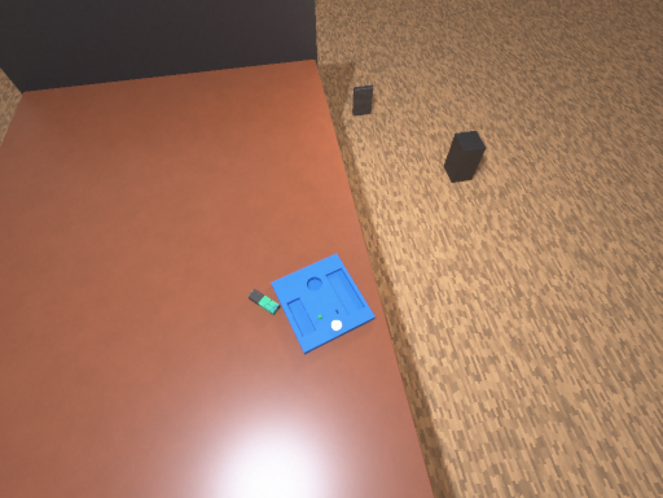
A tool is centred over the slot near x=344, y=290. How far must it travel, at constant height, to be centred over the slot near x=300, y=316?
132 mm
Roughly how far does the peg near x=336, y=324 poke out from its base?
6 mm
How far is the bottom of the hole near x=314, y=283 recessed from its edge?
16 mm
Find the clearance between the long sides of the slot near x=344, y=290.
49 mm
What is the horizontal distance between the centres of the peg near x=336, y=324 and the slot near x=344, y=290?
98 mm
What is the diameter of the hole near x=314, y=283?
41 mm
